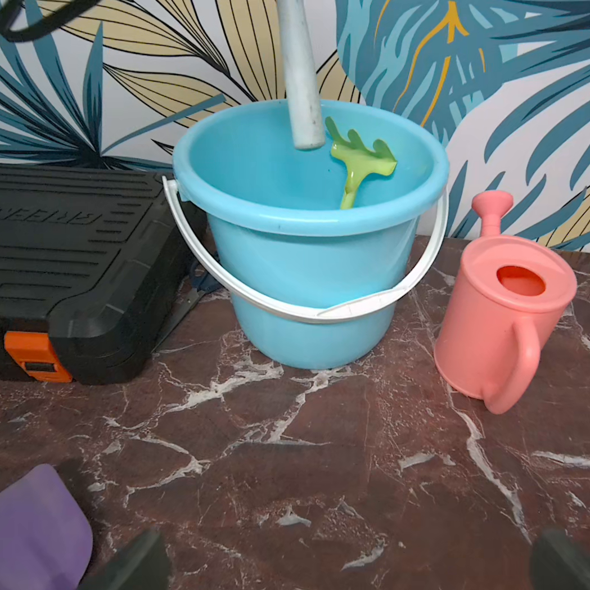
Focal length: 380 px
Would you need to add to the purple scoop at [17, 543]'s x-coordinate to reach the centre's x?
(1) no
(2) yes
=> (2) yes
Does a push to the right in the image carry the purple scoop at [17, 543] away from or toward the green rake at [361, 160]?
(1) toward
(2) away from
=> (1) toward
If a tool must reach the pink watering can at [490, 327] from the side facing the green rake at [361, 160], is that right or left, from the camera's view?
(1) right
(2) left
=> (2) left
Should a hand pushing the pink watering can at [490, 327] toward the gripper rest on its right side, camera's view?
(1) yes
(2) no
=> (1) yes
